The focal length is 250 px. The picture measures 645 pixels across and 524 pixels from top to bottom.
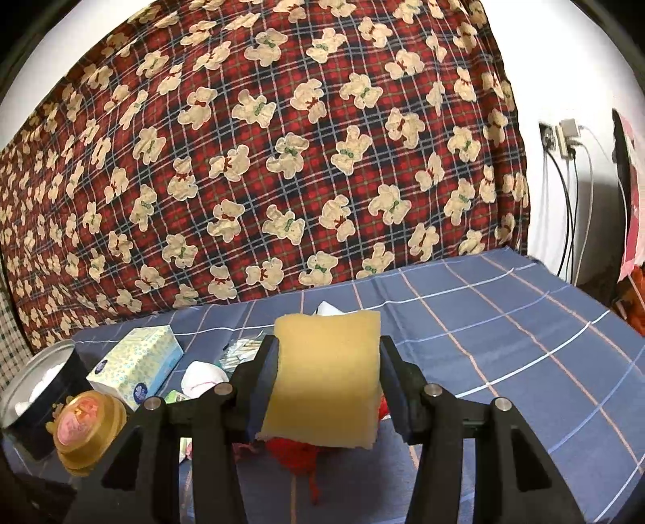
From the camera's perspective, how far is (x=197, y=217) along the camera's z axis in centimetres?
37.9

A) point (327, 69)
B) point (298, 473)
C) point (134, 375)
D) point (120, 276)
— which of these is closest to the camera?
point (298, 473)

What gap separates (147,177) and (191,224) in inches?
5.08

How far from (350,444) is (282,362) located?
0.051 m

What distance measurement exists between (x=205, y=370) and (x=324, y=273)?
0.293m

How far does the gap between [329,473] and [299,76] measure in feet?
1.667

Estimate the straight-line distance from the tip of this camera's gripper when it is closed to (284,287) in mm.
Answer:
341

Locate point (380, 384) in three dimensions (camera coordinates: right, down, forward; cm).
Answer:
(2.4, 4.7, 10.0)

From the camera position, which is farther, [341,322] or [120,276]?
[120,276]

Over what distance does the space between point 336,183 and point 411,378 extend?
0.368 metres

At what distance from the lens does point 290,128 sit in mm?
343

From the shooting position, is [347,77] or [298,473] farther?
[347,77]

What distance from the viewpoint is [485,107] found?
33.2 cm

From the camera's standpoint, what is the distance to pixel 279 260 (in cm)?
43.7

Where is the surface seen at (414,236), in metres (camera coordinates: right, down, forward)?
(0.163, -0.077, 0.432)

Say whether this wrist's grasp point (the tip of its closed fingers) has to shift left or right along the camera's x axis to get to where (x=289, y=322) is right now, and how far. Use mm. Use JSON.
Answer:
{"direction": "left", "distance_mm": 20}

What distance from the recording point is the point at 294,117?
0.336 m

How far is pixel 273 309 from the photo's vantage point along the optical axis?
0.398 metres

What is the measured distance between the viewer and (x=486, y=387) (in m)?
0.175

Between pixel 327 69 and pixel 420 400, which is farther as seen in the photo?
pixel 327 69

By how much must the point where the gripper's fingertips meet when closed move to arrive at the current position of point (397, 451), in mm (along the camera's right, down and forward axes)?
(53, 94, 18)

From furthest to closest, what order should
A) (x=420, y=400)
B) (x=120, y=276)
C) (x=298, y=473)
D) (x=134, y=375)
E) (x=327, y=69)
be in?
1. (x=120, y=276)
2. (x=327, y=69)
3. (x=134, y=375)
4. (x=298, y=473)
5. (x=420, y=400)

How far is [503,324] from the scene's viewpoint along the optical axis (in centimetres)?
24.5

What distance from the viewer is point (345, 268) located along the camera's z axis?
454 millimetres

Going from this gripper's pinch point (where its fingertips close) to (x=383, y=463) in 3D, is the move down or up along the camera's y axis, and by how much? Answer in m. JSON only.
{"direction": "down", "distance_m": 0.099}

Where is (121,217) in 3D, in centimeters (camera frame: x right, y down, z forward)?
(-39.4, -11.7, 34.6)

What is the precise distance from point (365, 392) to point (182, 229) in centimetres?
41.6
